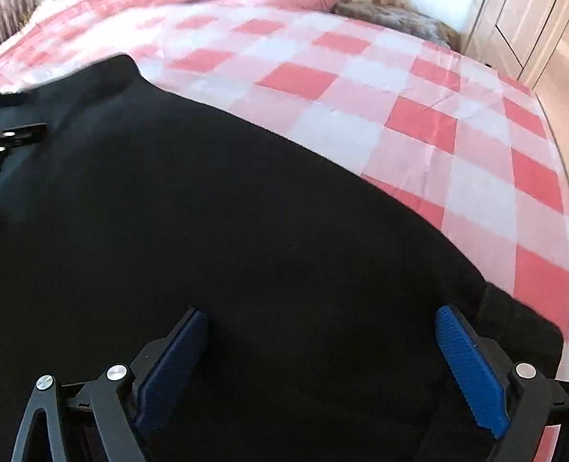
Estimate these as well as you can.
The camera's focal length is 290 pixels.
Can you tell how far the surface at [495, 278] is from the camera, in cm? 13.6cm.
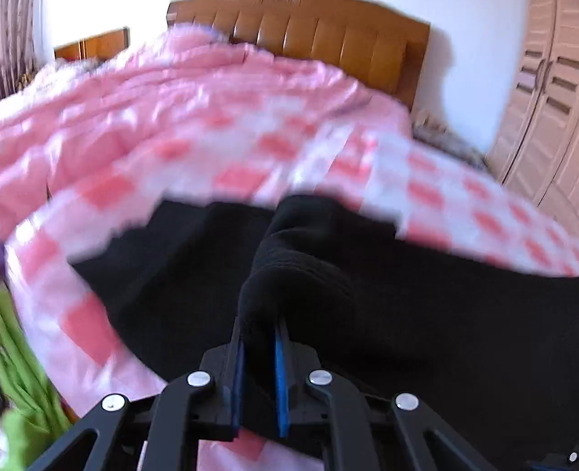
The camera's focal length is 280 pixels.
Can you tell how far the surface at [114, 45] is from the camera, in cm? 183.8cm.
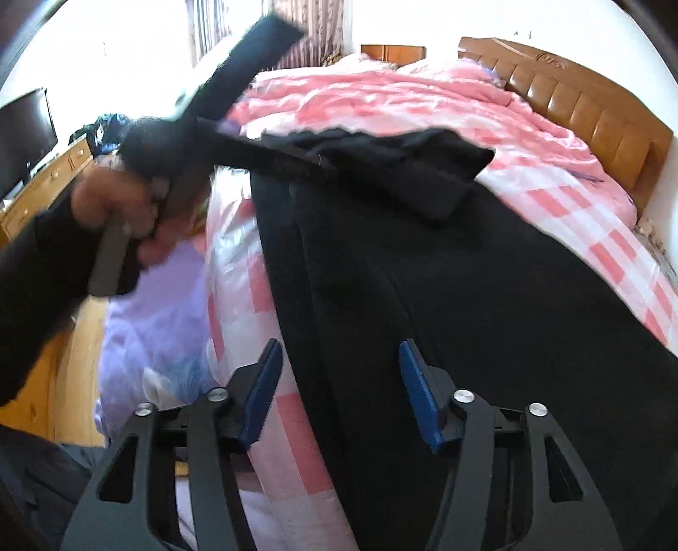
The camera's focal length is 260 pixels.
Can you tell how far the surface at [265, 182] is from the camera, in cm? 25.1cm.
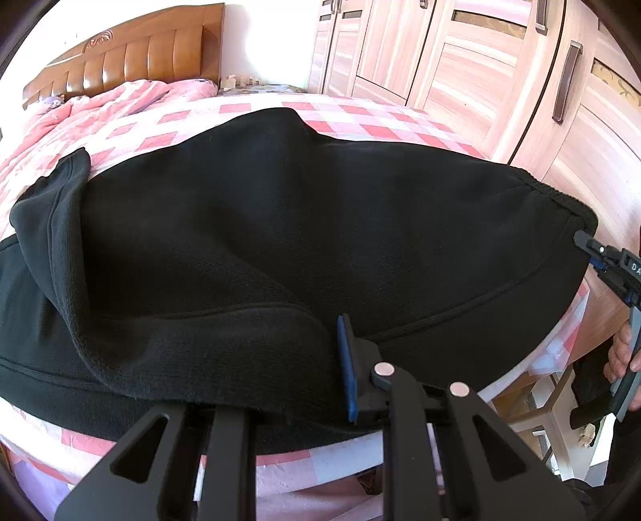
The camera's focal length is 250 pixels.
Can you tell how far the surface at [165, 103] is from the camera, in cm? 73.6cm.
